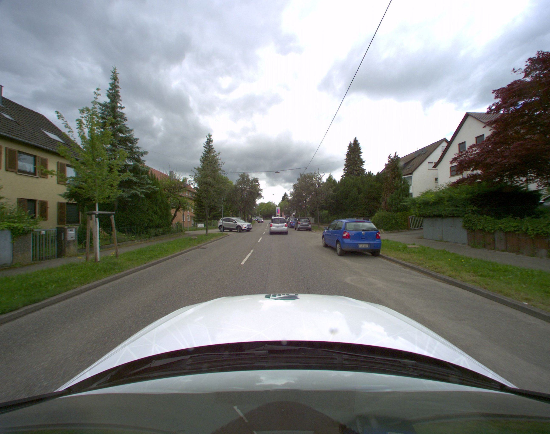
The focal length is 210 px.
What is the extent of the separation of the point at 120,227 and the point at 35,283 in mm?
9668

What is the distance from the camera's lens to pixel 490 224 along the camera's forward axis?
817 centimetres

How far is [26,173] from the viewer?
12.7 meters

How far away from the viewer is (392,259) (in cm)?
726

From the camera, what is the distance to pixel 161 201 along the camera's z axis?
15.8 meters

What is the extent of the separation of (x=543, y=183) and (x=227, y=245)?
13993 millimetres

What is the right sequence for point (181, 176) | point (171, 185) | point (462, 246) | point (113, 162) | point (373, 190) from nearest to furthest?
point (113, 162) < point (462, 246) < point (171, 185) < point (181, 176) < point (373, 190)

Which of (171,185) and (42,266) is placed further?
(171,185)

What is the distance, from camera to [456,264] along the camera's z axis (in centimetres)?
583

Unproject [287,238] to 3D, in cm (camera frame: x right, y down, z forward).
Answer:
(61, 158, 1475)

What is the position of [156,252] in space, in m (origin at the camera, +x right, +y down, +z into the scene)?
(-5.40, 1.57, 9.05)

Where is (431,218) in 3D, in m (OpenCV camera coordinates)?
(8.41, 0.13, 11.32)

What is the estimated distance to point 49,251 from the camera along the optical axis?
923cm

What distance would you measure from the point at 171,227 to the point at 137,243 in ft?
24.7

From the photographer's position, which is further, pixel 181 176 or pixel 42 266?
pixel 181 176

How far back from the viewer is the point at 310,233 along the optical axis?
1970 cm

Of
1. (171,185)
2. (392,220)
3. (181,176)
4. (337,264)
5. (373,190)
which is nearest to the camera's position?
(337,264)

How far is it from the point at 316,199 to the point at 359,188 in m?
4.90

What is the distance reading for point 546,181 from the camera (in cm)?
785

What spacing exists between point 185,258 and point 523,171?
12.4 meters

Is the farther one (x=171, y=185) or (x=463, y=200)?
(x=171, y=185)

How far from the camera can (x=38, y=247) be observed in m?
7.74

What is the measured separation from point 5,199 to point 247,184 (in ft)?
110
